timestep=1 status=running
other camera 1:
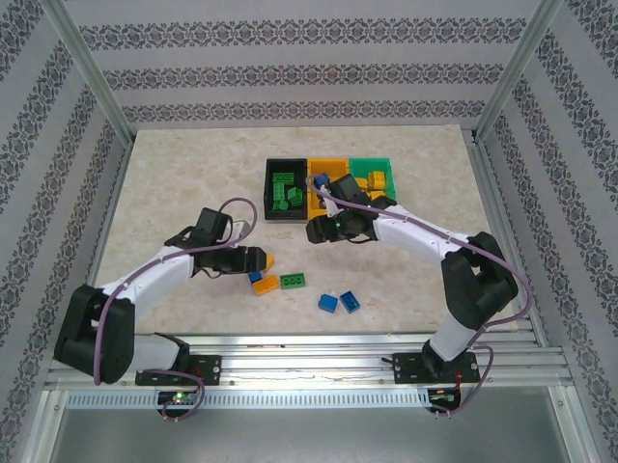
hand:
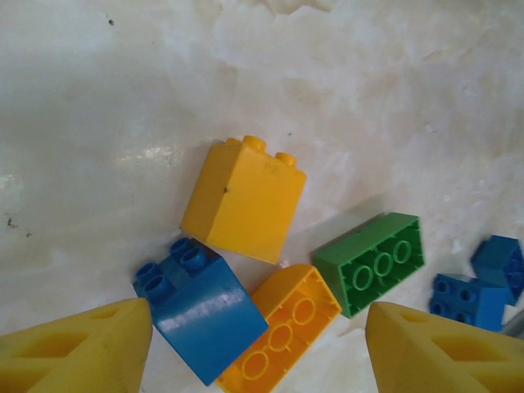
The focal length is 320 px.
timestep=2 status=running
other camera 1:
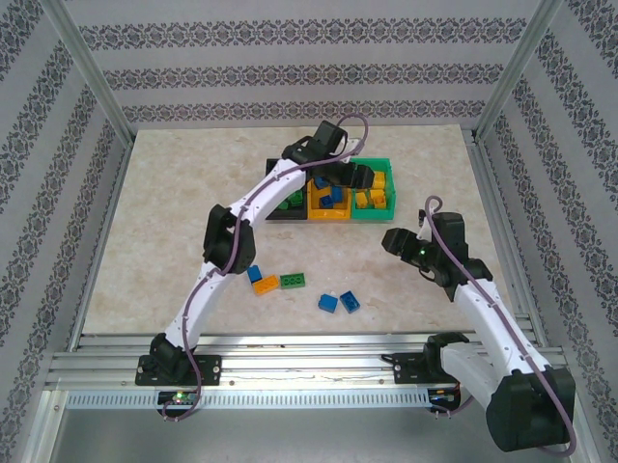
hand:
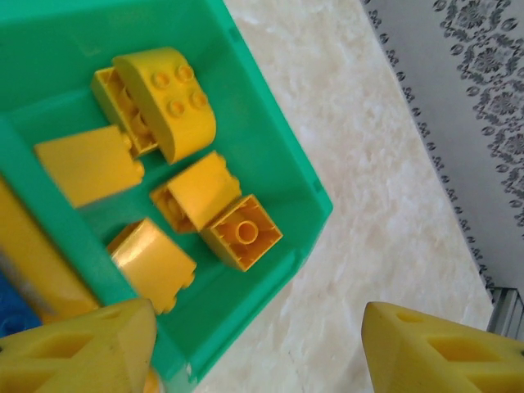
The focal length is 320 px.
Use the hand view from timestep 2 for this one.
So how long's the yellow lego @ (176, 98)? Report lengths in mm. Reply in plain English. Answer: Somewhere around 58 mm.
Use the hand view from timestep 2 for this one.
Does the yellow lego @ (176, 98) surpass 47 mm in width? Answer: No.
